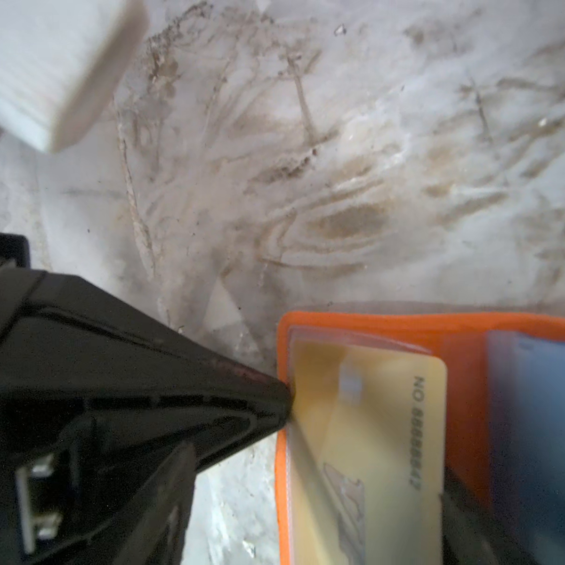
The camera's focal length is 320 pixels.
- How should I move — left/right, up/down — so the gripper aims at the partly sleeved credit card at (x=374, y=430)? Roughly is fine. Reply in plain English.
- Lining up the fingers on the partly sleeved credit card at (x=374, y=430) means moving them 2 cm to the right and 2 cm up.
- Give me the in-plane correction for aiming the gripper at the open card holder at (x=464, y=415). Roughly is fine. Reply in plain English.
- Pointing the fingers straight at the open card holder at (x=464, y=415) calls for a shift of 5 cm to the right and 2 cm up.
